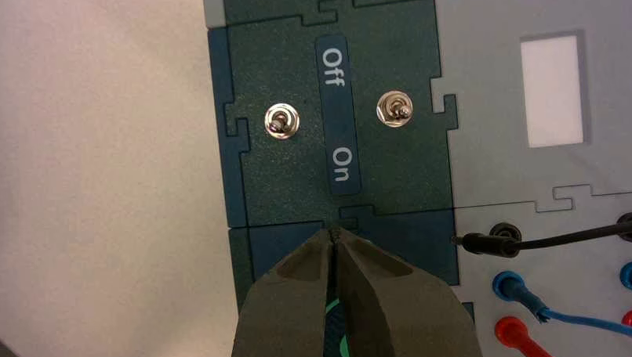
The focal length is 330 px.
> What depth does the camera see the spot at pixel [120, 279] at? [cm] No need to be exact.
26cm
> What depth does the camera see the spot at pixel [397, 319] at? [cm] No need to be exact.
7cm
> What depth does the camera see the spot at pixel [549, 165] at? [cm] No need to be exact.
15cm
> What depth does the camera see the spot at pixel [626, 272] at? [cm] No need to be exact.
15cm
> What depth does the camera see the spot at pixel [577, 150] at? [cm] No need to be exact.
15cm
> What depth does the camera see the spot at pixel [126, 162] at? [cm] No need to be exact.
25cm
